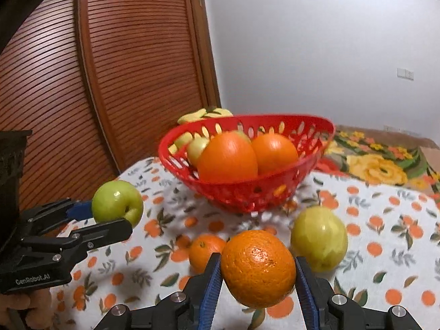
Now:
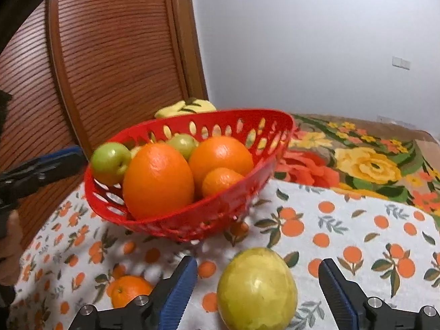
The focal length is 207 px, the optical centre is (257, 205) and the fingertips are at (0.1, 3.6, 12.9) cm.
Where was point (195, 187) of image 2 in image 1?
[258, 167]
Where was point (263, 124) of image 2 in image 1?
[303, 127]
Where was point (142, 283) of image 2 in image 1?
[221, 240]
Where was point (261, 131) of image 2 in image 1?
[301, 132]
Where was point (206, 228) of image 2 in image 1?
[268, 199]
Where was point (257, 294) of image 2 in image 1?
[327, 229]
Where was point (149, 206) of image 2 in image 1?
[228, 177]
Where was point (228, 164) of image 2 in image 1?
[280, 154]
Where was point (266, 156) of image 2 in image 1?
[308, 151]
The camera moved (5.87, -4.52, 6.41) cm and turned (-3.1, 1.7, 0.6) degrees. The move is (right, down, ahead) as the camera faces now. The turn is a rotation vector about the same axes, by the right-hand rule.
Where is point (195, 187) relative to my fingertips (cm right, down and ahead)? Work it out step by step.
Match in image 1: (258, 167)
Lens distortion: small
Corrected for the turn = (258, 167) rotated by (3.1, -1.7, -0.6) degrees = (251, 155)
Parallax in x = 251 - 195 = 56 px
Pixels from centre = 251 - 257 = -6 px
Depth = (focal length * move right - pixels from centre * move ahead) / parallax = (207 * 5.87 - (-6) * 6.41) / 56 = (1215.09 - (-38.46)) / 56 = 1253.55 / 56 = 22.4 cm
Right of the camera ≈ -7.0 cm
Down from the camera ≈ -2.1 cm
From the fingertips = (right, down, depth) - fingertips = (-7.0, -2.1, 22.4) - (0.1, 3.6, 12.9) = (-7.1, -5.7, 9.5) cm
Between the fingers? no
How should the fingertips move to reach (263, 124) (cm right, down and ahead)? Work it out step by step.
Match in image 1: (303, 127)
Lens distortion: too large to triangulate
Depth ≈ 26.3 cm
Right of the camera ≈ 0.8 cm
Down from the camera ≈ -10.8 cm
From the fingertips = (right, down, depth) - fingertips = (0.8, -10.8, 26.3) - (0.1, 3.6, 12.9) = (0.7, -14.4, 13.4) cm
Between the fingers? no
